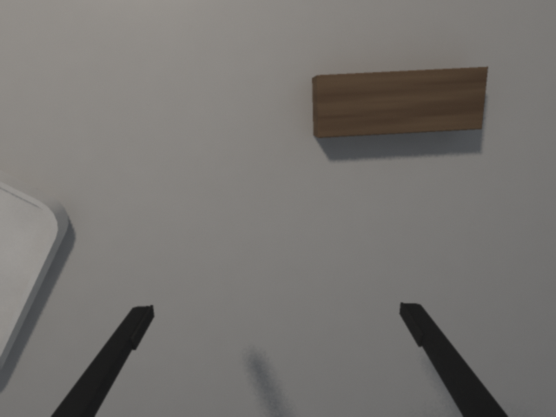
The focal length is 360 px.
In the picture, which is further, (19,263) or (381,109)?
(19,263)

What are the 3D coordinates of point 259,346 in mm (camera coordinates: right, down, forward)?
(-13, 93, 245)

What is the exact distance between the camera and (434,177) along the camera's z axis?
0.218 metres

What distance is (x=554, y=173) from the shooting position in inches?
8.69

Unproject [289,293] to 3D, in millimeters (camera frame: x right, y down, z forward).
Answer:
(8, 55, 235)

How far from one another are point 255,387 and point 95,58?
230 mm

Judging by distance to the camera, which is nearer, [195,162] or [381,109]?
[381,109]

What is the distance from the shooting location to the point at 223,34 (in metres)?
0.192

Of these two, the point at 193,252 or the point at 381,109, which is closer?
the point at 381,109

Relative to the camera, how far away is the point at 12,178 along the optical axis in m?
0.206

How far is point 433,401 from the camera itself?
264 millimetres

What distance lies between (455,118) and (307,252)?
112 mm

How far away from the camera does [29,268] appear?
0.220m

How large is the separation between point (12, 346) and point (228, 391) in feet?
0.475

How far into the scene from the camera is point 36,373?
244 mm

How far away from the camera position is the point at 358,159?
0.700 ft

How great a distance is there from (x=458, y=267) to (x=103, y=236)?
0.224 m
